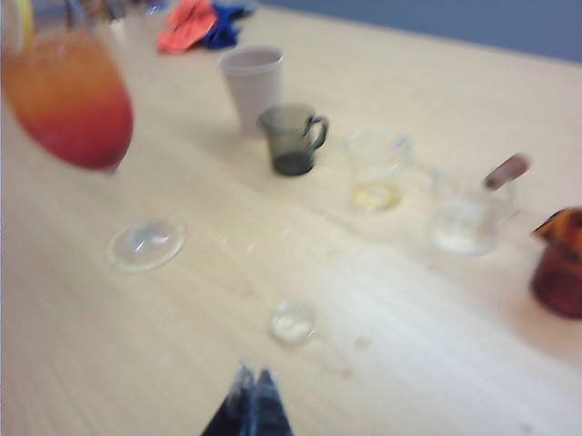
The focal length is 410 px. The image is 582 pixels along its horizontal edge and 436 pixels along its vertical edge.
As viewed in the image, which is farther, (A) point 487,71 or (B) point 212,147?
(A) point 487,71

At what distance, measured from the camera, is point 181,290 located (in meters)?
0.352

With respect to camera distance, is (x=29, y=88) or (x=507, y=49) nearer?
(x=29, y=88)

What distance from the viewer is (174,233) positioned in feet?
1.325

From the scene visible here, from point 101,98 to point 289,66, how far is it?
18.20 inches

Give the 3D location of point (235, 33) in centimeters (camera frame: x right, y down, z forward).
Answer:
(-12.0, -36.2, 81.7)

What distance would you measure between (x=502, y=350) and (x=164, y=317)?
25.2 cm

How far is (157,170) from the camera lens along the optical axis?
0.492m

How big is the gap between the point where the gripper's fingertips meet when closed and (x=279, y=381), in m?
0.203

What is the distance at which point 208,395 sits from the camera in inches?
11.06

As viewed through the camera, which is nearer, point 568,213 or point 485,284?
point 568,213

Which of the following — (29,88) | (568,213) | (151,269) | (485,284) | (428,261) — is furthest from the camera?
(151,269)

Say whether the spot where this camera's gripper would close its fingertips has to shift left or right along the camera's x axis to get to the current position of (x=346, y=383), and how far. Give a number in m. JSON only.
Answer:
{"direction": "right", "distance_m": 0.043}

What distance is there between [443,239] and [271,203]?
0.560ft

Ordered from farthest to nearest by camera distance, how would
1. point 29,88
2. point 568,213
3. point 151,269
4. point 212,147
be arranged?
point 212,147 > point 151,269 > point 568,213 > point 29,88

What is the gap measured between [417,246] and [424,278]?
0.036 m

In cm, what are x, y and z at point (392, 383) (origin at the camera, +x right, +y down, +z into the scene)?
(6.4, 11.1, 27.4)

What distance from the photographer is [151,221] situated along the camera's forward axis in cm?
42.2

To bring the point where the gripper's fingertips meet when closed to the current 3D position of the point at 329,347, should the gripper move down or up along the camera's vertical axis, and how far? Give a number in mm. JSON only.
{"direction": "down", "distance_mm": 57}

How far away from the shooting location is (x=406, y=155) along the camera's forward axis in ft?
1.526

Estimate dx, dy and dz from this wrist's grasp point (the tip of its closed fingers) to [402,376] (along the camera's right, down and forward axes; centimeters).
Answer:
(8.0, 7.0, 18.2)

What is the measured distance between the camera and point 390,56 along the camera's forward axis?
2.220ft

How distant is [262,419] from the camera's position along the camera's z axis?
81 mm

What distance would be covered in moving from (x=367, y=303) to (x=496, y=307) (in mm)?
95

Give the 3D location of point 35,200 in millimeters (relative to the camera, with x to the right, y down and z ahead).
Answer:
(-295, -19, 471)

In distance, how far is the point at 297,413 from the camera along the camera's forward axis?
0.266 metres

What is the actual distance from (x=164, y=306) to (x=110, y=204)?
0.554ft
